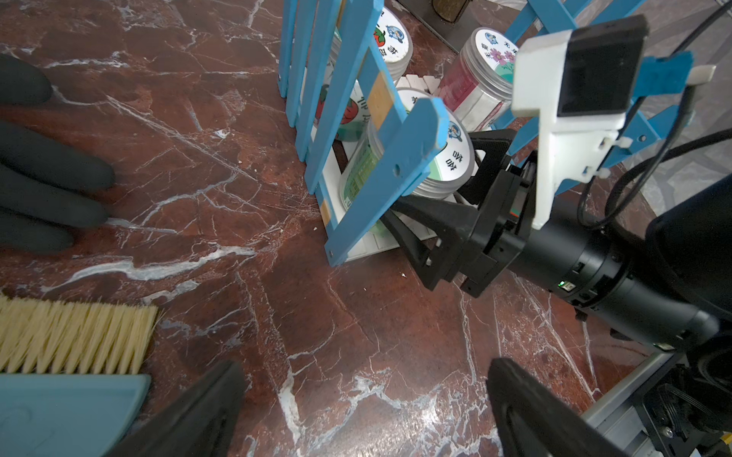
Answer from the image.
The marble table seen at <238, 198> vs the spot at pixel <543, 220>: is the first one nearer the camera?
No
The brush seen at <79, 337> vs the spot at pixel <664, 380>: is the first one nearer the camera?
Yes
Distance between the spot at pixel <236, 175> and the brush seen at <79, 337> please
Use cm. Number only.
14.5
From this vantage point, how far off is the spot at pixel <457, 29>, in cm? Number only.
48.5
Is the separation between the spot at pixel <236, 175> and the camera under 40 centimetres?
Yes
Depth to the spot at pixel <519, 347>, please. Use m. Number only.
0.276
